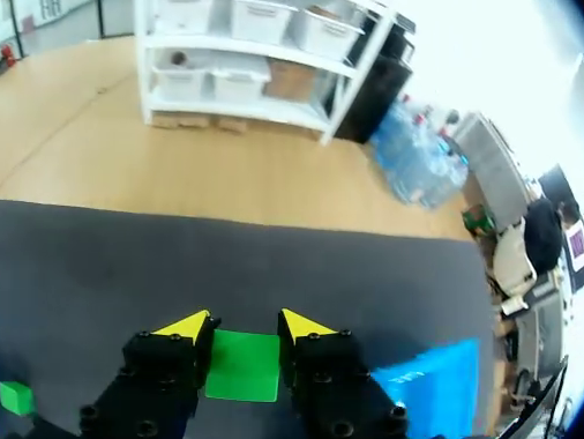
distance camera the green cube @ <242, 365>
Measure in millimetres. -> approximately 104 millimetres
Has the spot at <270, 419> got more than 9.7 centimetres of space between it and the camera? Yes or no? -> yes
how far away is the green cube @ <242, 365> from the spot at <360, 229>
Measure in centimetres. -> approximately 126.1 centimetres
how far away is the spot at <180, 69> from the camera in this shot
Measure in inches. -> approximately 36.9 inches
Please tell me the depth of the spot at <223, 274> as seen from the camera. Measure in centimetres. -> approximately 23.0 centimetres
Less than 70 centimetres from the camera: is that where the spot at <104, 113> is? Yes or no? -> no
